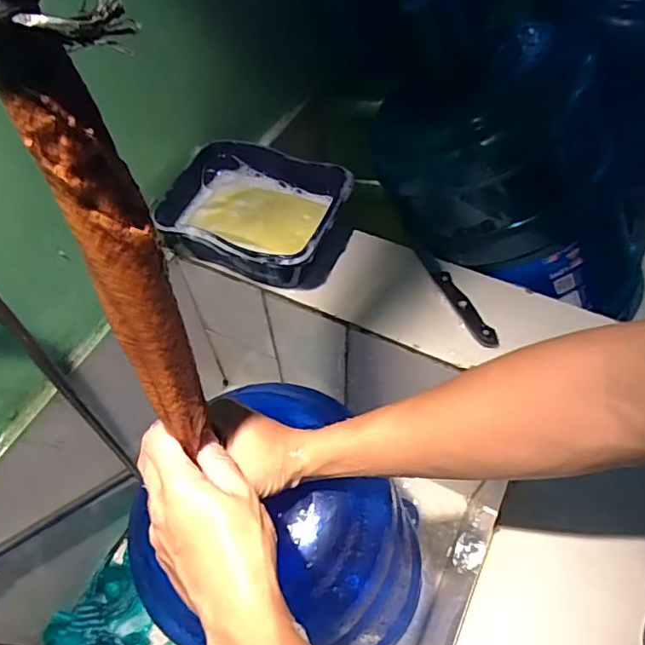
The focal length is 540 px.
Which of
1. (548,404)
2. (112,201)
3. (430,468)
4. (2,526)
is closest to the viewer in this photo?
(112,201)

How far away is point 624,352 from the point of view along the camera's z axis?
31.1 cm

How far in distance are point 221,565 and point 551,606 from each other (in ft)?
1.013

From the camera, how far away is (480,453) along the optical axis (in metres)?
0.355

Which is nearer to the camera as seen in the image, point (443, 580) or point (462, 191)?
point (462, 191)

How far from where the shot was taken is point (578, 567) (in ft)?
1.540

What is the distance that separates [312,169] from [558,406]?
438 millimetres

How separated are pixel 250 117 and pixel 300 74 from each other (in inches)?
4.89

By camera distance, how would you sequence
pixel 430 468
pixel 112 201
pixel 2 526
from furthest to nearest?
pixel 2 526 > pixel 430 468 > pixel 112 201

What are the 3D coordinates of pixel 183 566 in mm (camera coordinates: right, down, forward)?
(-84, 148, 322)

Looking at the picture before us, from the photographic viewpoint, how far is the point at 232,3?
697 millimetres

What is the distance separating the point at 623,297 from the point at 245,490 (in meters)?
0.600

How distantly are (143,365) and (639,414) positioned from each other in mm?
283

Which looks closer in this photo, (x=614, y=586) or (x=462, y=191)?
(x=614, y=586)

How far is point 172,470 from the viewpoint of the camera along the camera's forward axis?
1.110 feet

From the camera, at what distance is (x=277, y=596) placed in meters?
0.300

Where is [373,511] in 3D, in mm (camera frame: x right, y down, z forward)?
(45, 167, 474)

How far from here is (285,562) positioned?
426 millimetres

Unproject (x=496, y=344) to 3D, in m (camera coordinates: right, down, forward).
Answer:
(0.189, 0.024, 0.591)

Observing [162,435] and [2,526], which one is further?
[2,526]

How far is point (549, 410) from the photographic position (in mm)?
334

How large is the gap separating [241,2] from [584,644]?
2.579ft

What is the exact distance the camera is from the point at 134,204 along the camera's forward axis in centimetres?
24.0
